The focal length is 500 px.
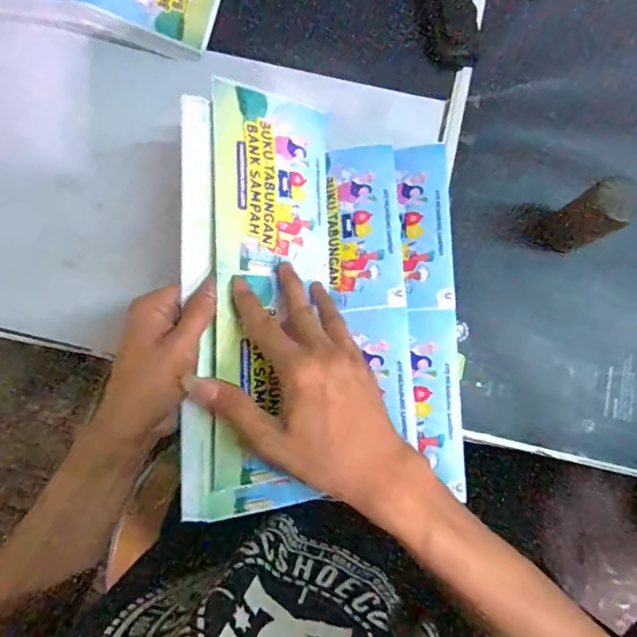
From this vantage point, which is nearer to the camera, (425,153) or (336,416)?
(336,416)

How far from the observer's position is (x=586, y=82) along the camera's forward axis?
49.2 cm

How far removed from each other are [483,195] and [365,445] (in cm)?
29.0

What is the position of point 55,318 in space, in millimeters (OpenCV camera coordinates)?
(-245, -2, 490)

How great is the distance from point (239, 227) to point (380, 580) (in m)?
0.28

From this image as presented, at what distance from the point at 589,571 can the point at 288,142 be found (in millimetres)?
1206

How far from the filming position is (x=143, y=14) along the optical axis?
1.616 feet

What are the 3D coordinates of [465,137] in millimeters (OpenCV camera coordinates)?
(151, -187, 496)

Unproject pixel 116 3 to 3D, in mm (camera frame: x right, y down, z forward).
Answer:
(-200, -315, 487)

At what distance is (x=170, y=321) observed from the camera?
0.36 metres

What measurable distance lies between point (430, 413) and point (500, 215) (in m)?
0.21

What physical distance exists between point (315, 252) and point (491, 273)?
0.18 m

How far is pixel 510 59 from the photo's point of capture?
49.9cm

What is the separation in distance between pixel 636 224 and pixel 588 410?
7.28 inches

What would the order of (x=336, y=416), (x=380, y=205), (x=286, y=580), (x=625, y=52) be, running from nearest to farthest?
(x=336, y=416) < (x=286, y=580) < (x=380, y=205) < (x=625, y=52)

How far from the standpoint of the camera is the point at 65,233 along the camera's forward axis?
0.52 meters

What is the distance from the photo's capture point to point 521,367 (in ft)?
1.53

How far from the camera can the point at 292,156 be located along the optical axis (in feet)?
1.38

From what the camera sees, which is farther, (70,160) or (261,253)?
(70,160)

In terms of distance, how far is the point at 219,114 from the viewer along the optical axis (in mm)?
383

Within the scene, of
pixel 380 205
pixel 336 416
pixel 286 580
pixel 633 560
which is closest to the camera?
pixel 336 416

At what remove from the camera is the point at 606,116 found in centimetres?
48.2

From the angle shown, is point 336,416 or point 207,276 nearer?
point 336,416
